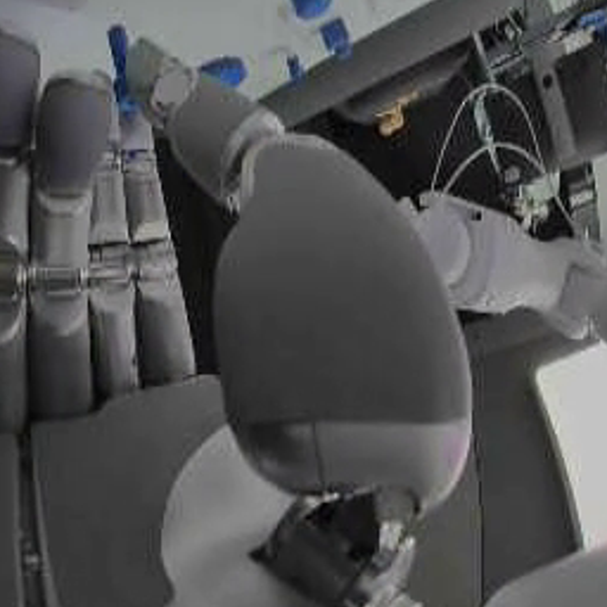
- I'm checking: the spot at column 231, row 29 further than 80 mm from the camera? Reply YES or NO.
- YES.
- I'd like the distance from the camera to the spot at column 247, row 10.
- ~164 mm.
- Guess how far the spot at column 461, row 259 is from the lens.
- ~363 mm.
